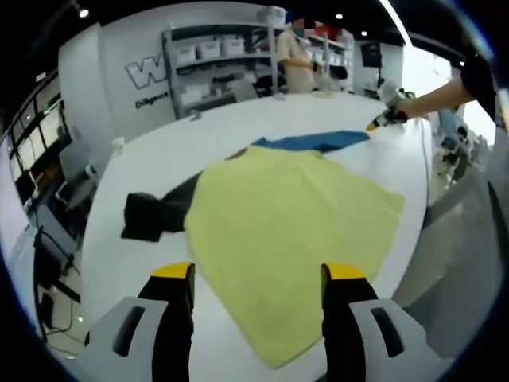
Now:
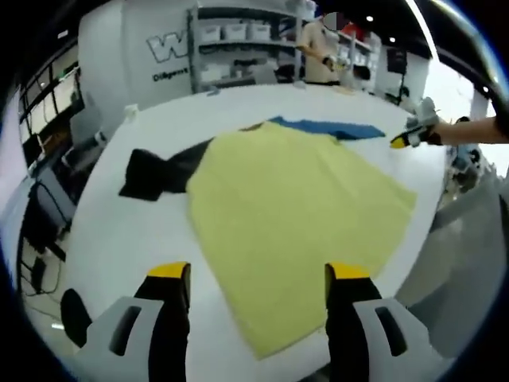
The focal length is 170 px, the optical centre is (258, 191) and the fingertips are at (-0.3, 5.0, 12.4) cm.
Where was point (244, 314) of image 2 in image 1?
[250, 330]
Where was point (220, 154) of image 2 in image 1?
[211, 187]
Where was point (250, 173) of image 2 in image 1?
[241, 204]
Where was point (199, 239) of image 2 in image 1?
[202, 272]
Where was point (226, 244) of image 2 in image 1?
[227, 274]
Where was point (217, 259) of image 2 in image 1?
[220, 287]
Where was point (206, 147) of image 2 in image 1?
[196, 182]
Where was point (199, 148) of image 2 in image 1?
[190, 183]
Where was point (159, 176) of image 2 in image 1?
[157, 217]
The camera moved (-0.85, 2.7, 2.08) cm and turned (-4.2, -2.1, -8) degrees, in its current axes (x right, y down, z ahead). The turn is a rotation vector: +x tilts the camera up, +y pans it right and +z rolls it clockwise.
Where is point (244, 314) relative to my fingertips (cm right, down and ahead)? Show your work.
Match in image 1: (250, 330)
Lens distortion: too large to triangulate
Estimated depth ≈ 13.4 cm
Right of the camera ≈ -1.4 cm
Down from the camera ≈ 12.1 cm
From the fingertips = (right, down, depth) - fingertips = (-1.4, 12.1, 13.4) - (-0.3, 5.0, 12.4) = (-1.1, 7.1, 1.0) cm
Is that point where the fingertips would close? no
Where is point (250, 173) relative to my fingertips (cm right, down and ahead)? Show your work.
Match in image 1: (241, 204)
Lens distortion: small
Without the rotation = (241, 204) rotated by (4.2, 2.1, 8) degrees = (247, 189)
Disparity in y = 189 - 173 = 16 px
Pixels from centre = 189 - 191 = -2 px
Depth = (focal length × move down - pixels from centre × move ahead) / disparity = (170 × 2.7 - (-2) × 2.08) / 16 = (459 - (-4.16)) / 16 = 463.16 / 16 = 28.9 cm
Right of the camera = (x - centre x) × depth / focal length = (250 - 258) × 28.9 / 170 = -1.4 cm
Down from the camera = (y - centre y) × depth / focal length = (173 - 191) × 28.9 / 170 = -3.1 cm
From the fingertips = (right, down, depth) - fingertips = (-1.4, -3.1, 28.9) - (-0.3, 5.0, 12.4) = (-1.1, -8.1, 16.5) cm
Is that point where the fingertips would close? no
